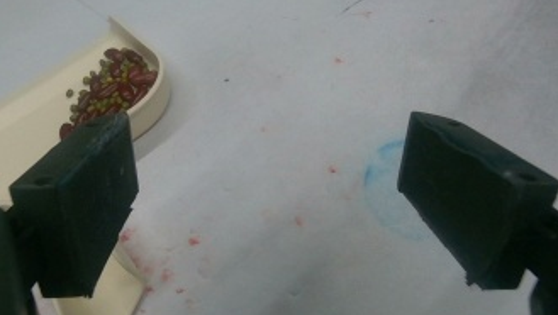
> At what distance from the camera does point (357, 205) appear?
15.9 centimeters
> What distance separates point (129, 293) from the camera?
14.6 centimeters
> Next, the distance between point (206, 97) and point (457, 283).
14.8 centimeters
> From this vantage point, how far off is point (189, 127)?
19.4 centimeters
> what is distance of point (457, 283) to the camera
13.8 centimeters
